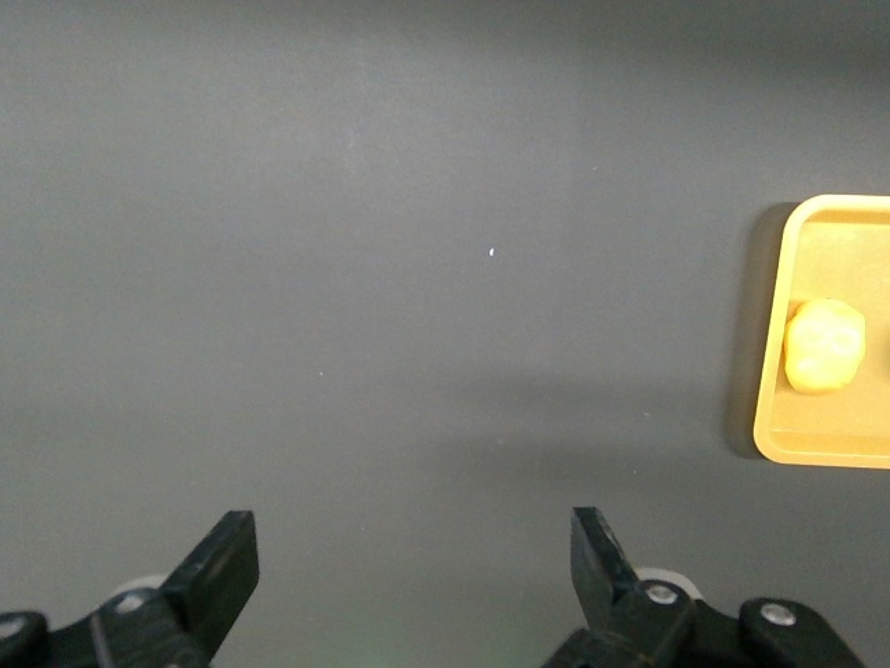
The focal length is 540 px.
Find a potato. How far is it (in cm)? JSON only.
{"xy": [825, 345], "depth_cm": 48.8}
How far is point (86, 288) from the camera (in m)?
0.565
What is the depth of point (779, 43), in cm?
49.3
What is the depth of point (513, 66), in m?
0.507
